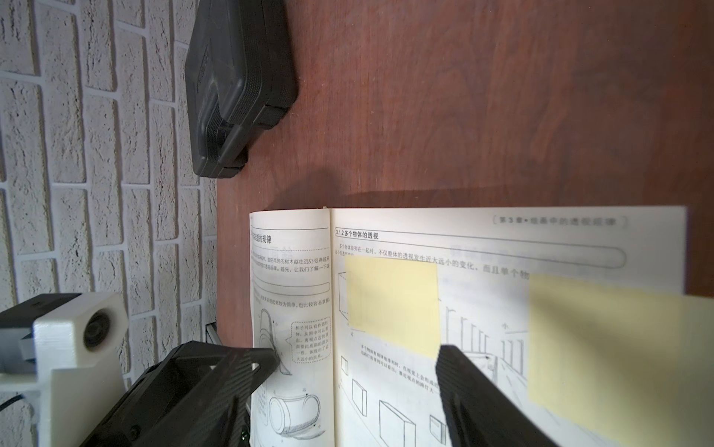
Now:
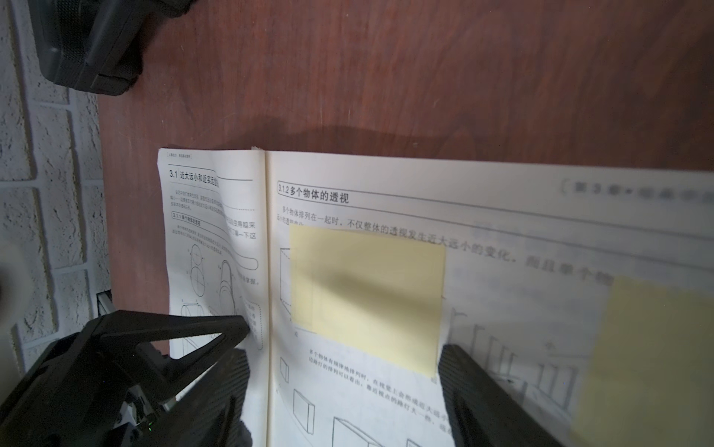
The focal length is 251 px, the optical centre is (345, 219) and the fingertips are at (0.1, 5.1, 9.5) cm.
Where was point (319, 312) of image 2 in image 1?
[366, 316]
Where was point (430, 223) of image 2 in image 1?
[426, 249]
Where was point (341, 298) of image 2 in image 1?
[378, 305]
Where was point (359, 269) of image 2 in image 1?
[388, 284]
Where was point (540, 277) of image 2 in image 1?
[491, 278]
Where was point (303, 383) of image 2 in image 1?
[358, 373]
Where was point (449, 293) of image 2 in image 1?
[443, 296]
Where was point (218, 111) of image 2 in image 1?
[296, 184]
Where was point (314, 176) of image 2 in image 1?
[358, 223]
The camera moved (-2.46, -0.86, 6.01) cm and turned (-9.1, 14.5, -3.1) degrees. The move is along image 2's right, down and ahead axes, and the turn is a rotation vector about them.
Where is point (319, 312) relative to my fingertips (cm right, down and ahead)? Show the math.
Match in image 1: (366, 316)
Lens distortion: small, but non-square pixels can throw off triangulation
Depth by eye ≈ 13.8 cm
Right of the camera ≈ -1.5 cm
Down from the camera ≈ 4.8 cm
From the fingertips = (right, down, depth) − fingertips = (-1.5, 4.8, 13.8) − (0.1, 5.1, 9.5) = (-1.6, -0.3, 4.3) cm
Between the fingers? no
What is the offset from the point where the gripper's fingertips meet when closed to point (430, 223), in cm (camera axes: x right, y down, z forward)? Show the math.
Match in image 1: (426, 249)
Lens distortion: small
Without the rotation = (426, 249) rotated by (9.1, -14.5, 3.1) degrees = (359, 211)
Parallax in x = 359 − 430 = -71 px
Pixels from centre = 359 − 345 = 14 px
Depth = (focal length × move right − pixels from centre × move ahead) / parallax = (251 × (-2.46) − 14 × 6.01) / (-71) = (-617.46 − 84.14) / (-71) = -701.6 / (-71) = 9.9 cm
Right of the camera = (x − centre x) × depth / focal length = (430 − 345) × 9.9 / 251 = 3.4 cm
Down from the camera = (y − centre y) × depth / focal length = (223 − 219) × 9.9 / 251 = 0.2 cm
From the fingertips = (right, down, depth) − fingertips = (3.4, 0.2, 9.9) − (0.1, 5.1, 9.5) = (3.3, -4.9, 0.4) cm
Between the fingers? no
